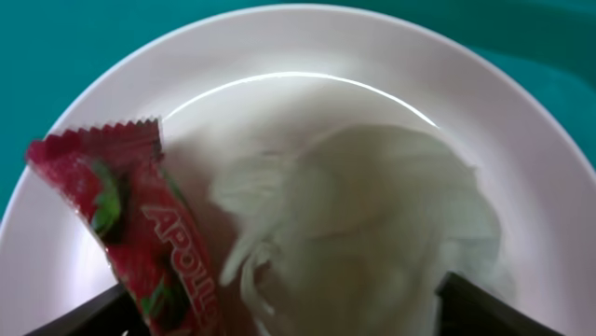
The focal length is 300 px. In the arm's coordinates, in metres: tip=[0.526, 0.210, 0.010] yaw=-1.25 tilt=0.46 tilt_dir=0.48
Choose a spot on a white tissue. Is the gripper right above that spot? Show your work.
White tissue: pixel (363, 214)
Spot straight below the gripper: (295, 274)
Offset right in the picture ≈ 0.021 m
Offset up in the picture ≈ 0.019 m
Picture right, in the arm's axes = (cos(yaw), sin(yaw)) = (cos(-1.25), sin(-1.25)) = (0.315, -0.949)
Picture up, in the arm's axes = (-sin(yaw), cos(yaw)) = (0.949, 0.315)
Move = offset right × picture right + offset up × picture up = 0.021 × (0.315, -0.949) + 0.019 × (0.949, 0.315) = (0.025, -0.014) m
New position = tip + move = (0.526, 0.210) + (0.025, -0.014) = (0.551, 0.196) m
Length of the move = √(0.025² + (-0.014)²) = 0.029 m
Lined up (within 0.02 m)? 0.029 ≥ 0.02, so no
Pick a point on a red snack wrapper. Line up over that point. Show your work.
Red snack wrapper: pixel (131, 214)
Spot straight below the gripper: (295, 274)
Offset right in the picture ≈ -0.037 m
Offset up in the picture ≈ 0.023 m
Picture right, in the arm's axes = (cos(yaw), sin(yaw)) = (cos(-1.25), sin(-1.25)) = (0.315, -0.949)
Picture up, in the arm's axes = (-sin(yaw), cos(yaw)) = (0.949, 0.315)
Move = offset right × picture right + offset up × picture up = -0.037 × (0.315, -0.949) + 0.023 × (0.949, 0.315) = (0.010, 0.042) m
New position = tip + move = (0.526, 0.210) + (0.010, 0.042) = (0.536, 0.252) m
Length of the move = √(0.010² + 0.042²) = 0.043 m
Already lined up (within 0.02 m)? 0.043 ≥ 0.02, so no
